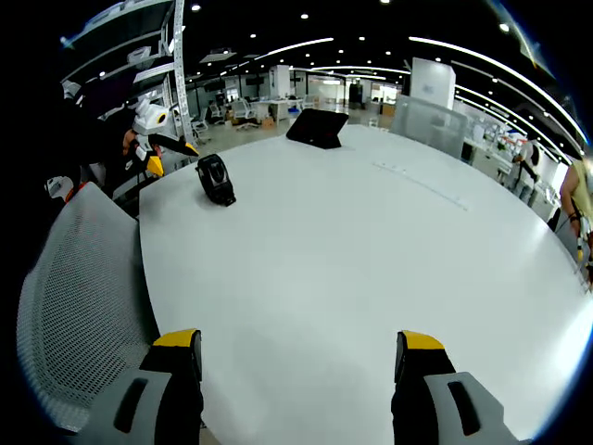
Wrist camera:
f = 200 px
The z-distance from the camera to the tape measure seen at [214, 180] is 0.34 m.
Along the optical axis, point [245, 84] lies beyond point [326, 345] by 4.37 m.
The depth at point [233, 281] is 0.22 m.
